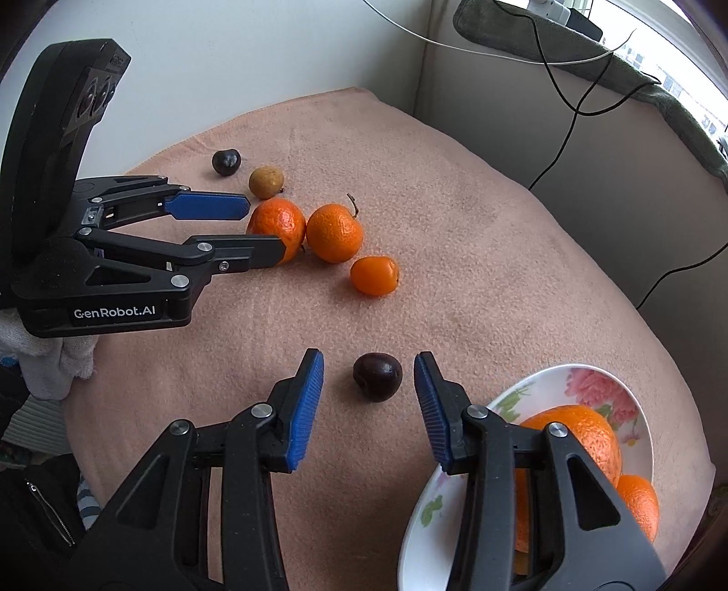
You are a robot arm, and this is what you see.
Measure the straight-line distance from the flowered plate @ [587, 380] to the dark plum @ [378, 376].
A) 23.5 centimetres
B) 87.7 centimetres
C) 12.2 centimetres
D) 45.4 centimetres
C) 12.2 centimetres
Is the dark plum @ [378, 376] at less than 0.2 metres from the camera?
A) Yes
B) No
A) Yes
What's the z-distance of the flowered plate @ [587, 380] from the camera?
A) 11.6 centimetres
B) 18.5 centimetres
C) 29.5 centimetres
A) 11.6 centimetres
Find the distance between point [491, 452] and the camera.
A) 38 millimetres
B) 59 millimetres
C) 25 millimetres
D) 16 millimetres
B) 59 millimetres
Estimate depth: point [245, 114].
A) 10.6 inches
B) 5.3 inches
A) 10.6 inches
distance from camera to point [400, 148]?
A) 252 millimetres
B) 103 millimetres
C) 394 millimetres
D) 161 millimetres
A) 252 millimetres
